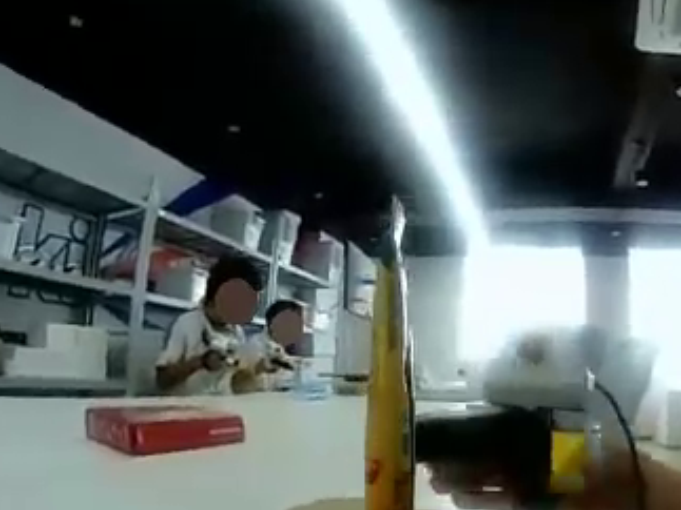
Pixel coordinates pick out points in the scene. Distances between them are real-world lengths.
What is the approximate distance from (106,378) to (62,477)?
236.4 centimetres

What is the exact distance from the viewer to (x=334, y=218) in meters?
5.42

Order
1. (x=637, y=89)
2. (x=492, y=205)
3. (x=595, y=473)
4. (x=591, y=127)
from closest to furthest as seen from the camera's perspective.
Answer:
(x=595, y=473)
(x=637, y=89)
(x=591, y=127)
(x=492, y=205)

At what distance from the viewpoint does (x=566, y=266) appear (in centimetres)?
434.5

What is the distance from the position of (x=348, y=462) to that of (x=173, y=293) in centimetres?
286.3

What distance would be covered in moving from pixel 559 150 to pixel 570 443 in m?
3.67

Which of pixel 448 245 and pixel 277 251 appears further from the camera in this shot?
pixel 448 245

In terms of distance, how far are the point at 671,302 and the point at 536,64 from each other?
3031mm

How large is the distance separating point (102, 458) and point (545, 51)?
2815 mm

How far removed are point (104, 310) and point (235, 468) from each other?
302.2 cm

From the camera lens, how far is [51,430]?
0.65 m

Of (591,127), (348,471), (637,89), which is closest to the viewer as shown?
(348,471)

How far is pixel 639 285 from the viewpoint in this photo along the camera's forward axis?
392.6 cm

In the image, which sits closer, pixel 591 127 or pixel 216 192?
pixel 591 127

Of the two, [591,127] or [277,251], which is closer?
[591,127]

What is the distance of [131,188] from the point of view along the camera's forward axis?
11.042 ft

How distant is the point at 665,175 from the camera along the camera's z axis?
317.8 cm

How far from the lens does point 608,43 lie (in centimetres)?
204.8

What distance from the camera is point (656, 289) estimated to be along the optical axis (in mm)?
3820

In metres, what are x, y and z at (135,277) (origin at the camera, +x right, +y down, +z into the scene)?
(-1.354, 0.099, 2.732)

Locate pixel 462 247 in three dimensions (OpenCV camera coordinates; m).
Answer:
(1.372, -0.101, 4.931)

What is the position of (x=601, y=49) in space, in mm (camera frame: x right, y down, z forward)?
(1459, -1298, 2115)

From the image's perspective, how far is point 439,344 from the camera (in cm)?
457.1
